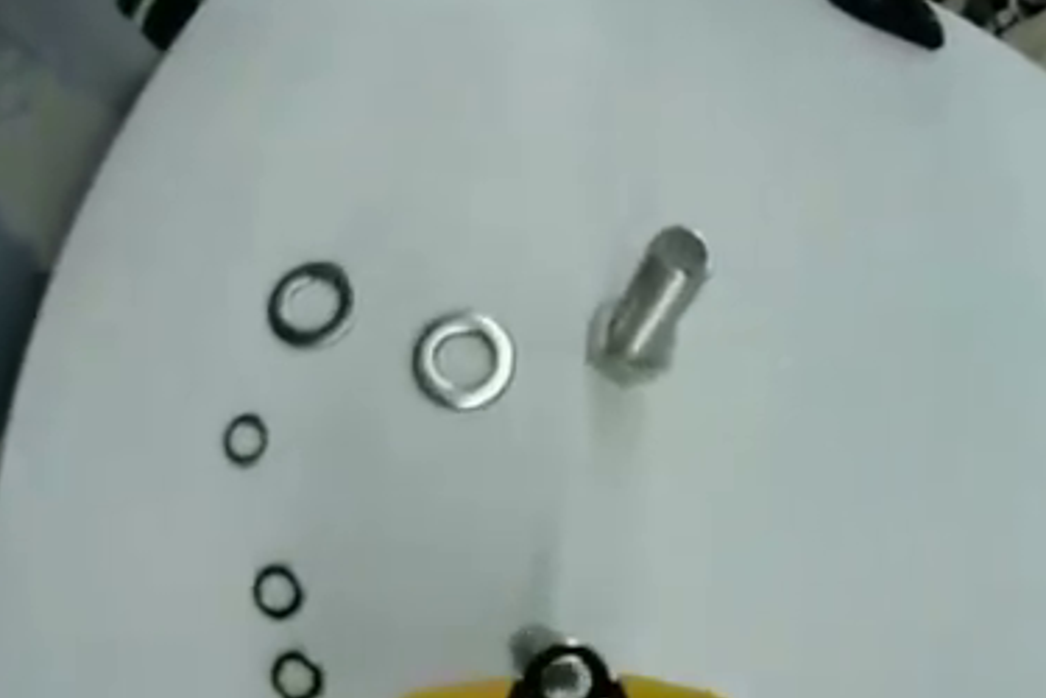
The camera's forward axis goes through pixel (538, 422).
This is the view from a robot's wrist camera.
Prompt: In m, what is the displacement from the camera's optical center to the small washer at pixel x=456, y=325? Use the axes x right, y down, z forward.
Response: (-0.032, -0.034, 0.210)

